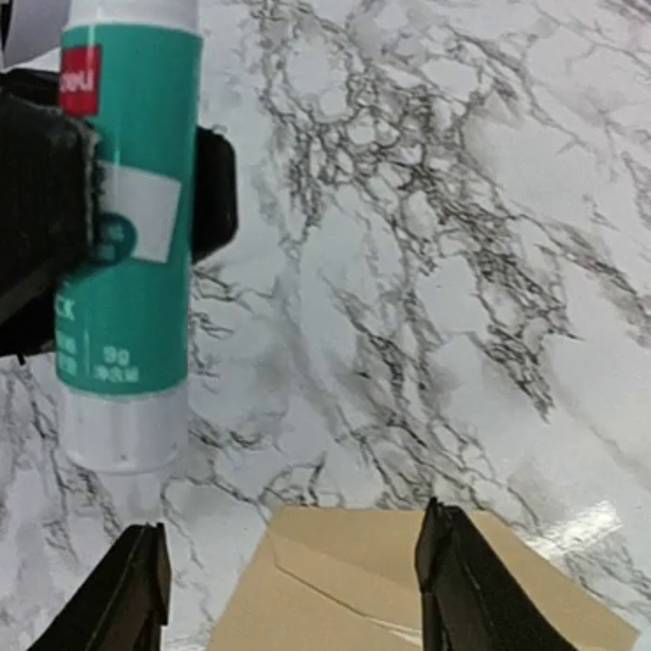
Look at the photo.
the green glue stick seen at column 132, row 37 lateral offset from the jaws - left: 18 millimeters
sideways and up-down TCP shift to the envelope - right: 30 millimeters and down: 214 millimeters
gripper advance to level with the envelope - 119 millimeters
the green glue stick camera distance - 71 millimeters
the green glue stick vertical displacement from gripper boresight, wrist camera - up: 80 millimeters
